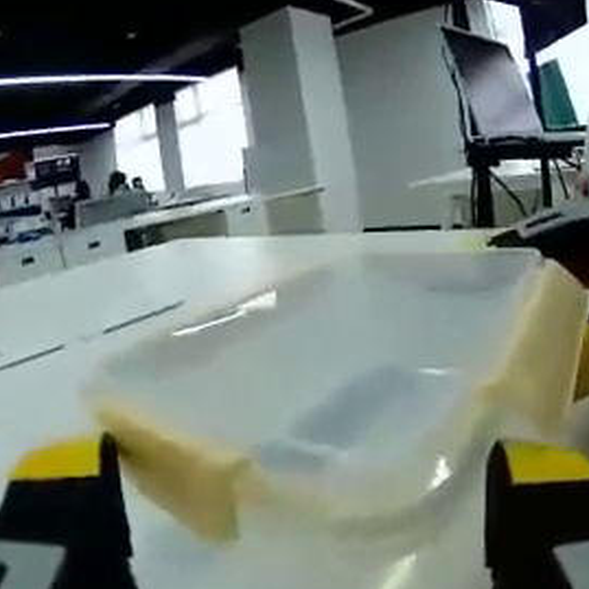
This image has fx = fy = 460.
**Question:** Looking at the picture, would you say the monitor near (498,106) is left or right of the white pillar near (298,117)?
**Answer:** Right

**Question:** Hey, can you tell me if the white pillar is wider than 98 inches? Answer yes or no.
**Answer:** No

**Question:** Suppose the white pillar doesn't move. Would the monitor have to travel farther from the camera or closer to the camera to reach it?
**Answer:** Farther

